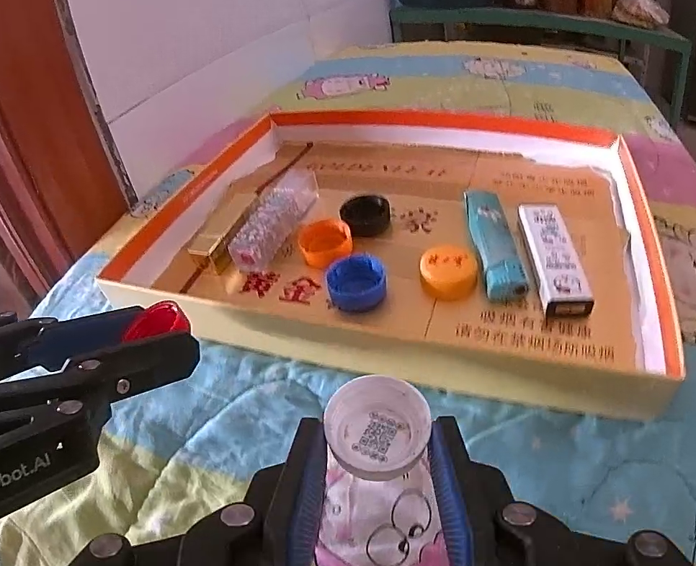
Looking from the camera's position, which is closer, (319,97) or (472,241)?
(472,241)

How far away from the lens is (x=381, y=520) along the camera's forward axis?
145mm

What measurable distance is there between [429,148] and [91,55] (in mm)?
307

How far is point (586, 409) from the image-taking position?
6.21 inches

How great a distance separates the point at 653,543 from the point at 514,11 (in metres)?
1.205

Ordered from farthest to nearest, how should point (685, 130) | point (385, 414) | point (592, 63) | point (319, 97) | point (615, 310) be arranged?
point (685, 130)
point (592, 63)
point (319, 97)
point (615, 310)
point (385, 414)

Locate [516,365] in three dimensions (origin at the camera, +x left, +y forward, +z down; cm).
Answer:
(-6.3, 15.6, 3.1)

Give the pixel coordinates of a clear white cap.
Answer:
(377, 425)

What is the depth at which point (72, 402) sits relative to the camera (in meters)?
0.095

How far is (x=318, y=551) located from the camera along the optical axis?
139mm

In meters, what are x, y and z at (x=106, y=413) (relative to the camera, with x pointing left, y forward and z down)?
(0.073, 0.115, 0.037)

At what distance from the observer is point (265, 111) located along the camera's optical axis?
49.5cm

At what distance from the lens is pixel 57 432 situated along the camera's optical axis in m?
0.083

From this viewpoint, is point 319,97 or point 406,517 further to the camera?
point 319,97

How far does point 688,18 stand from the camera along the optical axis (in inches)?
51.23

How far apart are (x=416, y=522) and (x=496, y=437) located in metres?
0.046

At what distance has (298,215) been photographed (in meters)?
0.284

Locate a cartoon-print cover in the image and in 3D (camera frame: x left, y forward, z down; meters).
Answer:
(601, 461), at (-0.100, 0.144, 0.070)

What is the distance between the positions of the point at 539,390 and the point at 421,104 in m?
0.363
